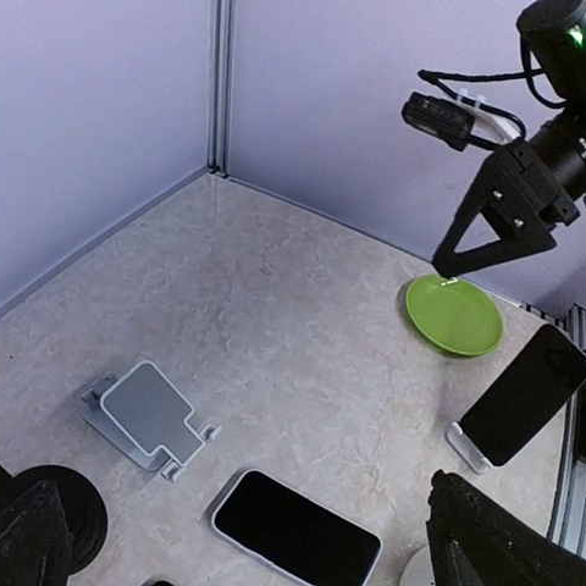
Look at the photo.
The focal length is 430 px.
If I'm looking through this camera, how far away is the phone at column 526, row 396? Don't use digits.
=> three hundred fifty-one millimetres
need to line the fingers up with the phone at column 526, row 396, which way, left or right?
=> right
